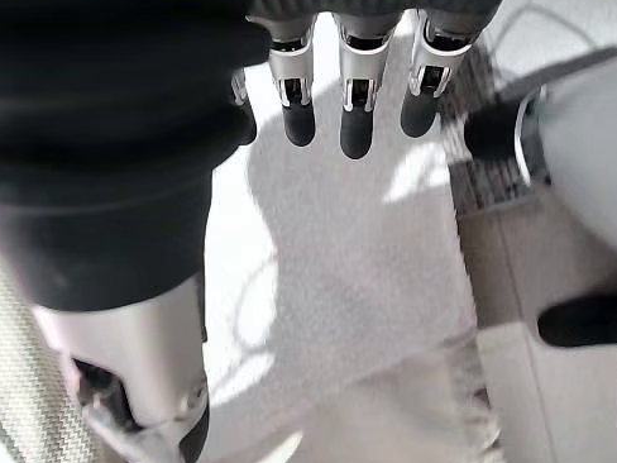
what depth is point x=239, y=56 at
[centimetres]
The depth is 7 centimetres.
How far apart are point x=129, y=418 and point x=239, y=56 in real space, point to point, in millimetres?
Roughly 71 millimetres in a straight line.
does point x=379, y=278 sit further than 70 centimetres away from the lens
Nope
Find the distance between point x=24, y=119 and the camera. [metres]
I'd estimate 0.05 metres.
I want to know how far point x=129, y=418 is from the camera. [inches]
It's roughly 3 inches from the lens.
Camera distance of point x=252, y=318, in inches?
Roughly 14 inches from the viewpoint.
